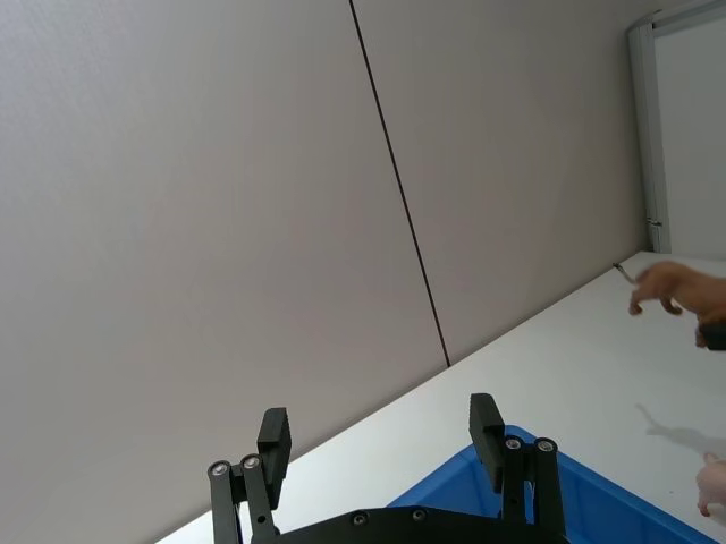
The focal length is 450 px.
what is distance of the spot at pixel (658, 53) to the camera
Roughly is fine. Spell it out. Sixty-four centimetres.
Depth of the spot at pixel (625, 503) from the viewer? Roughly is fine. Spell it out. Twenty-eight centimetres.
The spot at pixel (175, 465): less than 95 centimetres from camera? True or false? True.
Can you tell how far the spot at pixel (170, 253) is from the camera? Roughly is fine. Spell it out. Forty-four centimetres.
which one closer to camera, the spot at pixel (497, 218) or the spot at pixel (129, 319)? The spot at pixel (129, 319).
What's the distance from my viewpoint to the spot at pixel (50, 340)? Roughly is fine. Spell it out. Forty-one centimetres.
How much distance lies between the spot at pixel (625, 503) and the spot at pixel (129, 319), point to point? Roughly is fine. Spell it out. Forty-four centimetres.
